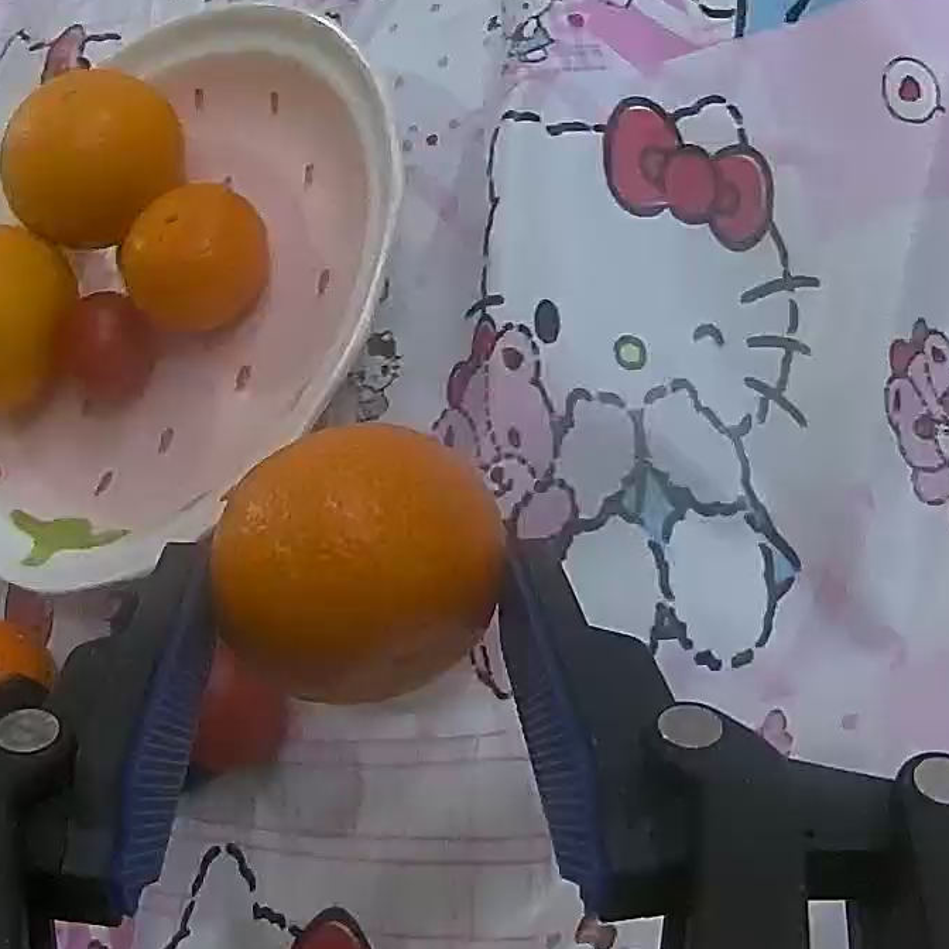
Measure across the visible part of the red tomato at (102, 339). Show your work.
Physical span: about 3.3 cm
Opposite edges: (77, 304), (140, 391)
Span in the image = sqrt((140 - 77)^2 + (391 - 304)^2) = 107 px
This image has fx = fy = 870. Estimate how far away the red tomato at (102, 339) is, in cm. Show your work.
Depth = focal length * physical span / span in the image = 870 * 3.3 / 107 = 26.8 cm
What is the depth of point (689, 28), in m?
0.205
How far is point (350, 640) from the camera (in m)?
0.105
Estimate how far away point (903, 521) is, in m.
0.147
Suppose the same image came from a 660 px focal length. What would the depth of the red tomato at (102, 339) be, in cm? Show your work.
Depth = focal length * physical span / span in the image = 660 * 3.3 / 107 = 20.4 cm
